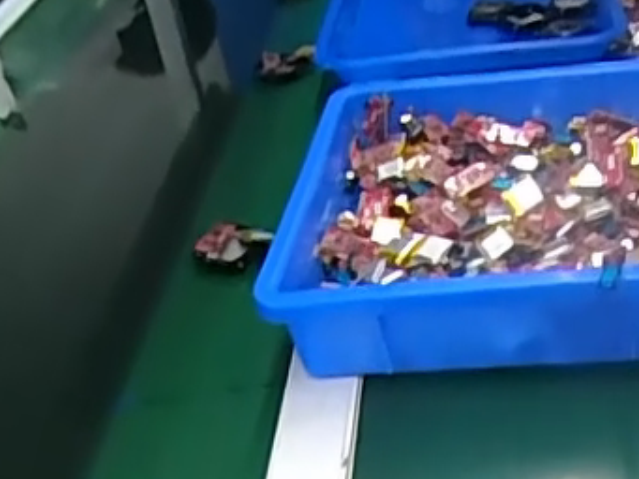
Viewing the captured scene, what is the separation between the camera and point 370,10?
1.04 metres

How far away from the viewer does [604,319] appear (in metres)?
0.52

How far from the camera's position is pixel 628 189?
0.61 m

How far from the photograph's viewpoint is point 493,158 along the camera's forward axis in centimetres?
68.6

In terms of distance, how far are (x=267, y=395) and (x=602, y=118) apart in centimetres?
26.2

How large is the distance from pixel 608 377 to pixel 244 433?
190 mm

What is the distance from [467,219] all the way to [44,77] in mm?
912

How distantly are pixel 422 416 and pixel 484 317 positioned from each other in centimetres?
6.0

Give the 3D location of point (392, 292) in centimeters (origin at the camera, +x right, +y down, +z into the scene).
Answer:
(3.6, 2.6, 51.9)

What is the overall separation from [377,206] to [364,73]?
20.8 centimetres

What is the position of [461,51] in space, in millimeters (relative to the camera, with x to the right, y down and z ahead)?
(109, -145, 806)

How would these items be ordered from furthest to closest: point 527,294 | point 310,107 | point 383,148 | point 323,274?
point 310,107
point 383,148
point 323,274
point 527,294

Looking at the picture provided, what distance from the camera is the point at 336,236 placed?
0.62 m

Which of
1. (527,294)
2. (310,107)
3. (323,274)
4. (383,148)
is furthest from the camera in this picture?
(310,107)

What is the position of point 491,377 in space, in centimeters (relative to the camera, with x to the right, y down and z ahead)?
(8.9, 7.1, 55.1)

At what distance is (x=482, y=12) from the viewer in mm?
892

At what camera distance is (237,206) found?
41.05 inches

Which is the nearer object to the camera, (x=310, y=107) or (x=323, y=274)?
(x=323, y=274)

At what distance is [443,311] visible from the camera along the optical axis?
524mm

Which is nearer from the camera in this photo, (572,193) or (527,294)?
(527,294)

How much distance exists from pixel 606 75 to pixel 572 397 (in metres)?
0.25

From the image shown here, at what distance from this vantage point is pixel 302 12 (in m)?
1.11

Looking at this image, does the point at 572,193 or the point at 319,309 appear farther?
the point at 572,193
